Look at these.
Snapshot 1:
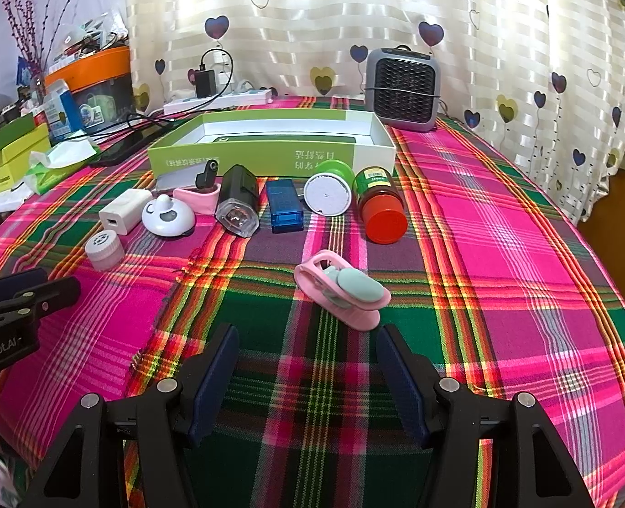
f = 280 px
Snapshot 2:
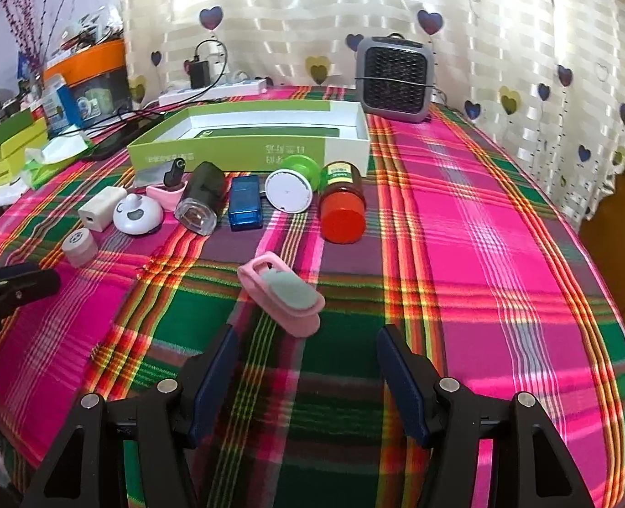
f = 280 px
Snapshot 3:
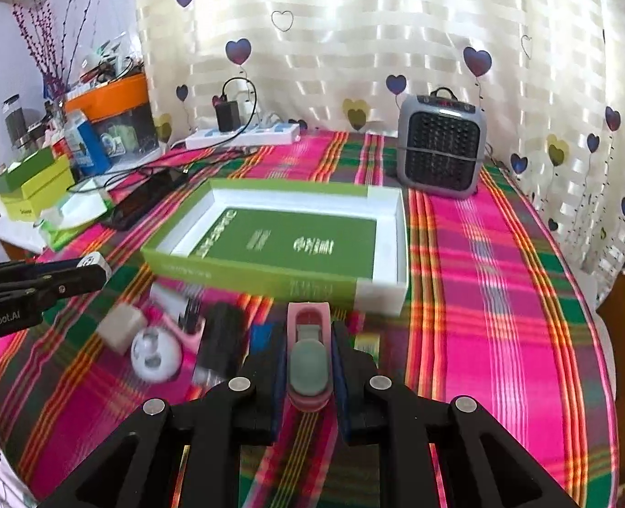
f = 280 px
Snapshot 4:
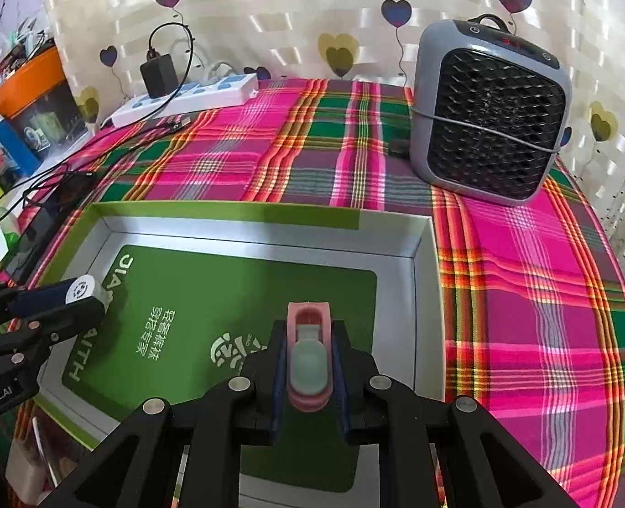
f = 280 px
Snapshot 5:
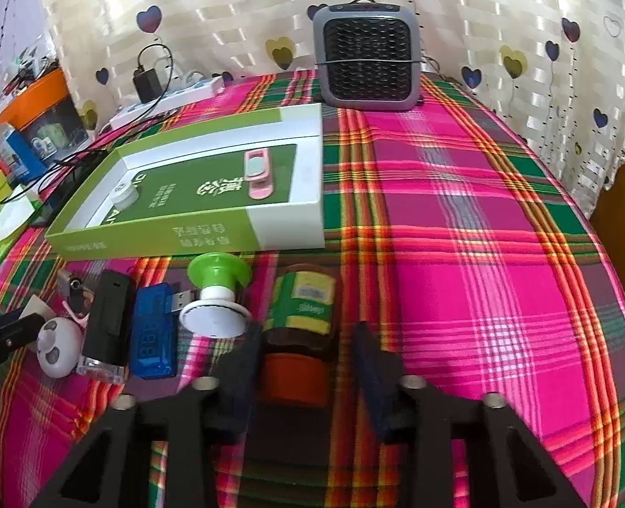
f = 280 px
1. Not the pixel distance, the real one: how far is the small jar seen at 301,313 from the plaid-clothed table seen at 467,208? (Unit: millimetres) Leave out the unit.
142
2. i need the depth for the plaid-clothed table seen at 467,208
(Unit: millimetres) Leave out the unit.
173
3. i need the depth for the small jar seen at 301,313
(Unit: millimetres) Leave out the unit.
107
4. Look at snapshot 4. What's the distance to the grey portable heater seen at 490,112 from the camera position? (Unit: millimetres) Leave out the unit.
137
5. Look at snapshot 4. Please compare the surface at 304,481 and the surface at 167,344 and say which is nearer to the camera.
surface at 304,481
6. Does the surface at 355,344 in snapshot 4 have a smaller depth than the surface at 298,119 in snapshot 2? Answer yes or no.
yes
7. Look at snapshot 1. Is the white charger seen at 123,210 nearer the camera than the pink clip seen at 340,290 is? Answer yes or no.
no
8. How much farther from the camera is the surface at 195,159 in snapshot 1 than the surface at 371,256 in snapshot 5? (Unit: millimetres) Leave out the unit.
82
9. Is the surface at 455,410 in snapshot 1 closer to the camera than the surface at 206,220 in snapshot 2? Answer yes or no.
yes
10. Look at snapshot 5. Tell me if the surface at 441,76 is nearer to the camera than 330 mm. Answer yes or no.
no
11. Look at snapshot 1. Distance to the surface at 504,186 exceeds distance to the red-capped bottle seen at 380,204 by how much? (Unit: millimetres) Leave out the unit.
101
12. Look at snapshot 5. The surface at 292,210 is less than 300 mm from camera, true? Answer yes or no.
yes
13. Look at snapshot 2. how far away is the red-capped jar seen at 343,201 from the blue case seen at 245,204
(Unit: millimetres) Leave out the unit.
65
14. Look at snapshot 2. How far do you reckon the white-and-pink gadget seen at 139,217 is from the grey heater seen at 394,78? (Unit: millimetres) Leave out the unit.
372
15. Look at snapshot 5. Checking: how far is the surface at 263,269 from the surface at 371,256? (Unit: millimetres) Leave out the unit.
62
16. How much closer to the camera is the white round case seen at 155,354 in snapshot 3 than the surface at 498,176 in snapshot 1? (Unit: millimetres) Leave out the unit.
117
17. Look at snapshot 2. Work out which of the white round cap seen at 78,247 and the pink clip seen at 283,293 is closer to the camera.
pink clip
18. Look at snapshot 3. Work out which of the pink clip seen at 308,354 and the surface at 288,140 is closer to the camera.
pink clip seen at 308,354
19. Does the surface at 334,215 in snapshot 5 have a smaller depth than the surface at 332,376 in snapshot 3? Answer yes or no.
no
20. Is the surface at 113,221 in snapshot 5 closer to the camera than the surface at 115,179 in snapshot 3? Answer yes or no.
yes
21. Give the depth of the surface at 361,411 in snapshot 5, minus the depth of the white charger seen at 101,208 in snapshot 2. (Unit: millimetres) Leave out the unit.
-74
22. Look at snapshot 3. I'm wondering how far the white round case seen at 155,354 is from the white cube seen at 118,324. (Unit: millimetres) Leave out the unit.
53
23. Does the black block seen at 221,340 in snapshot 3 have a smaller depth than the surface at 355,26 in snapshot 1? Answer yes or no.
yes
